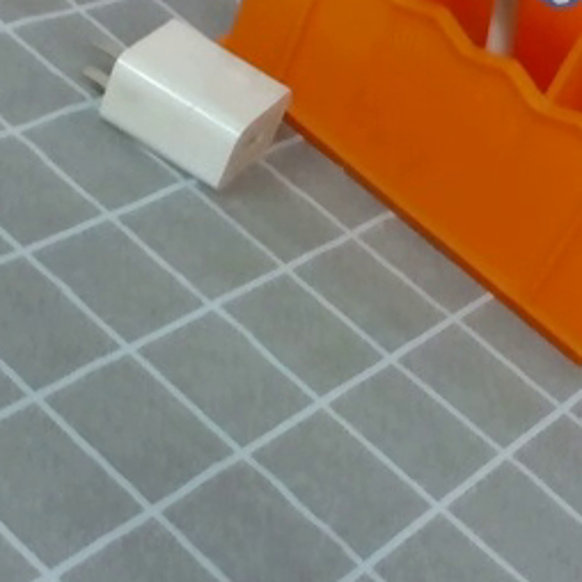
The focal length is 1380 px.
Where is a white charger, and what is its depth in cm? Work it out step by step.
Location: (191, 99)
Edge pixels: (120, 54), (266, 150)
Size in pixels = sqrt((266 - 120)^2 + (150 - 54)^2) = 175 px
Real size ≈ 6.2 cm
Distance = focal length * real size / size in pixels = 1380 * 6.2 / 175 = 48.9 cm
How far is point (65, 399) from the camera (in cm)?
39.1
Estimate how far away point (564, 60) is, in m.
0.46
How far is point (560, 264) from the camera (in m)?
0.47
